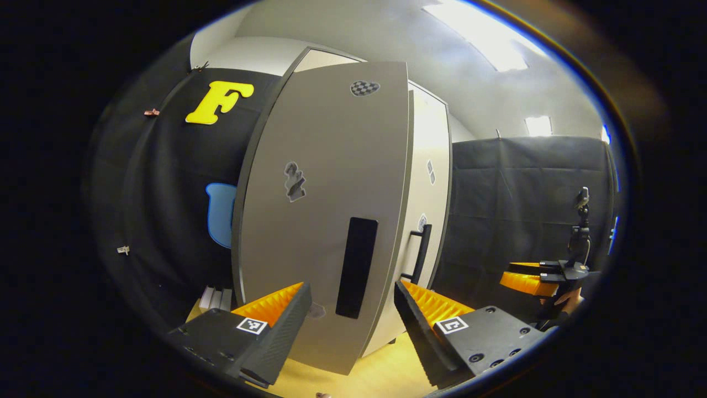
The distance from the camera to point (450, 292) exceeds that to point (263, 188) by 69.1 centimeters.
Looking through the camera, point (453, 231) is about 109.6 centimeters away.
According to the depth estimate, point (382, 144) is 21.9 centimeters from the camera.
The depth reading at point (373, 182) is 22.0 centimeters.
